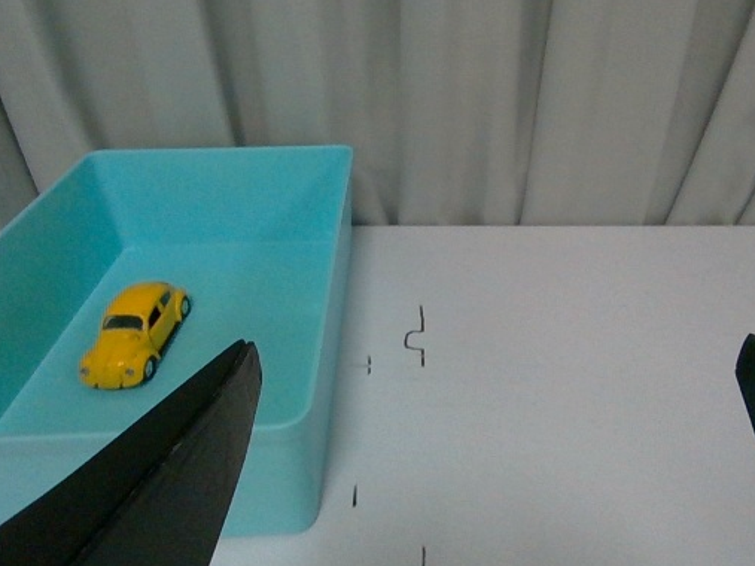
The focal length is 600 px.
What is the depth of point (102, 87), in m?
0.50
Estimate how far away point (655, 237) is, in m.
0.60
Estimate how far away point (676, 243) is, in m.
0.59
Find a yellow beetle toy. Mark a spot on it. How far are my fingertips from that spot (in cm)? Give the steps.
Where the fingertips would meet: pixel (488, 345), depth ≈ 10.2 cm
Yellow beetle toy: pixel (136, 332), depth ≈ 41.5 cm
Ahead = object depth − fingertip depth = 41.5 − 10.2 = 31.3 cm
Right of the fingertips ≈ -21.9 cm
Down from the fingertips ≈ 5.8 cm
Total distance = √(ahead² + right² + down²) = √(31.3² + (-21.9)² + 5.8²) = 38.6 cm
